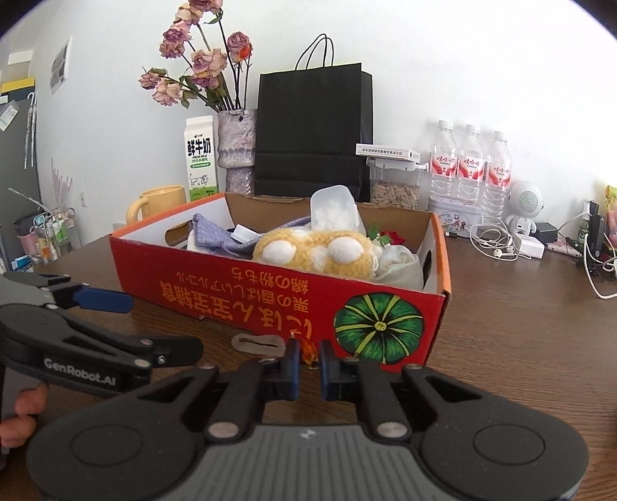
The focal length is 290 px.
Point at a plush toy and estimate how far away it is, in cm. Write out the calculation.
Location: (343, 253)
Edge pixels: (259, 240), (377, 258)
Span in the image = √((377 − 259)² + (258 − 240)²) = 119 px
Real span ≈ 9.3 cm
Depth = focal length × real span / span in the image = 290 × 9.3 / 119 = 22.7 cm
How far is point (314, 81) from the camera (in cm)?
50.2
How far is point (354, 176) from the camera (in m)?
0.548
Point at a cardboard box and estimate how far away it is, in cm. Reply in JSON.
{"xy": [365, 317], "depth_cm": 18.0}
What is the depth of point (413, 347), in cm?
17.7
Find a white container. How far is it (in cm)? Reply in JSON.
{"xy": [457, 214], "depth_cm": 47.6}
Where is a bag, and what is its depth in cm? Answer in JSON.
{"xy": [313, 115], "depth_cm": 53.3}
